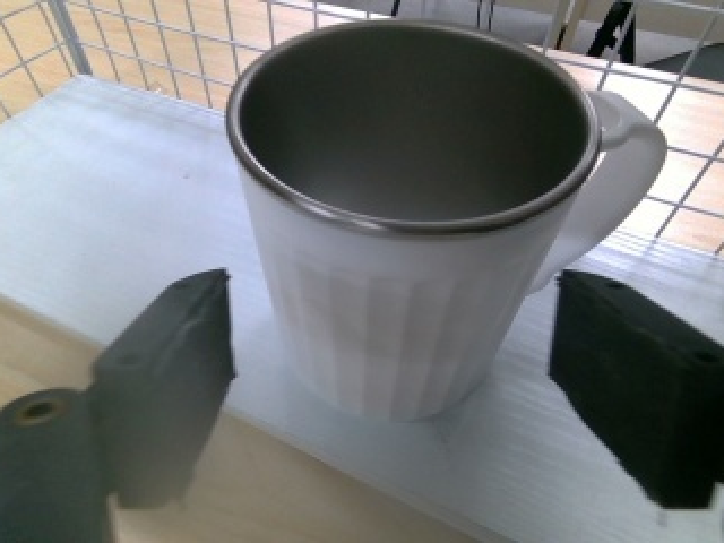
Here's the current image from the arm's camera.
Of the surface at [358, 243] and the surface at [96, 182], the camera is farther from the surface at [96, 182].
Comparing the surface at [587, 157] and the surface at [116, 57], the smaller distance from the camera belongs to the surface at [587, 157].
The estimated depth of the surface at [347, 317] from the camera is 0.118 m.
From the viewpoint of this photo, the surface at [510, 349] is 0.192 m away.
